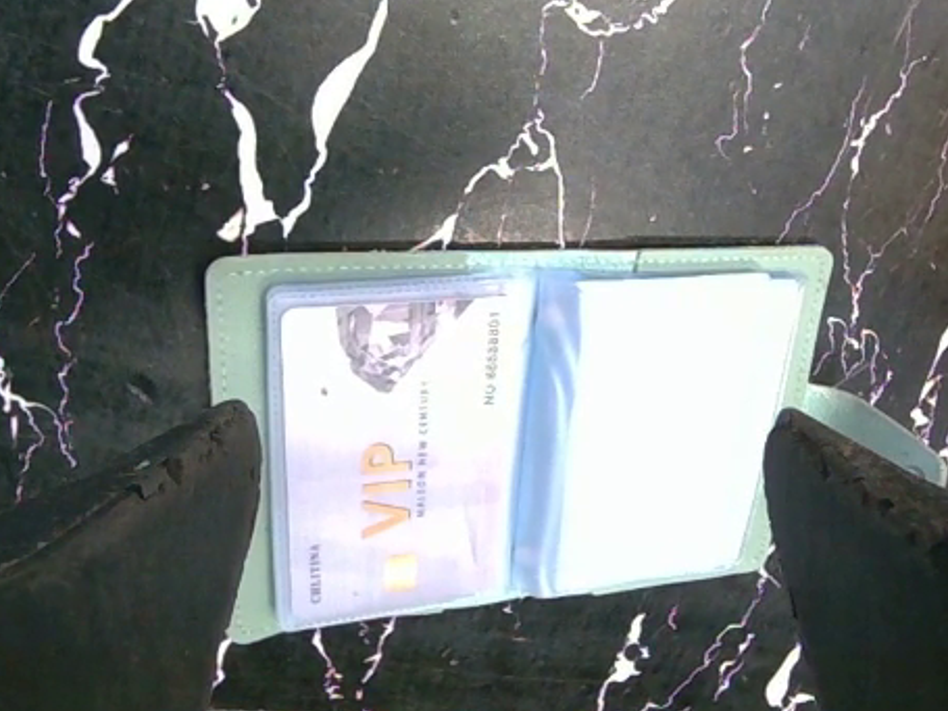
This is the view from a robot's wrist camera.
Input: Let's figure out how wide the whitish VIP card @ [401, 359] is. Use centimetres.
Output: 5.8cm
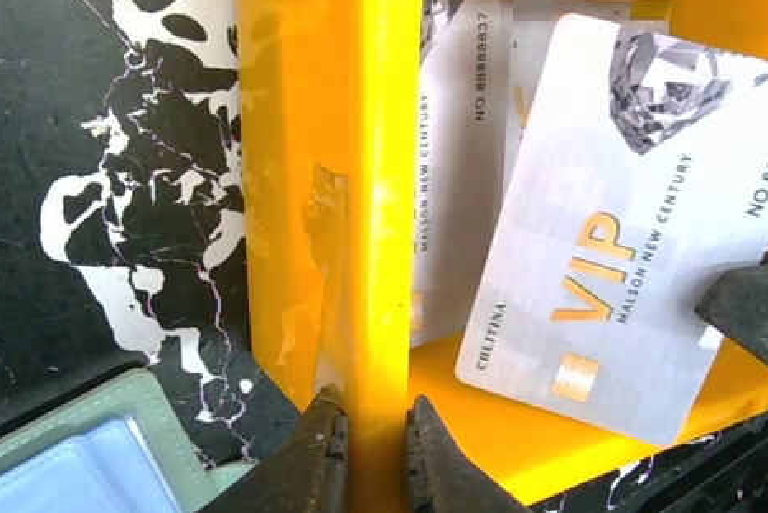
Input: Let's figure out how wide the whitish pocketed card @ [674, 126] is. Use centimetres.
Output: 5.2cm
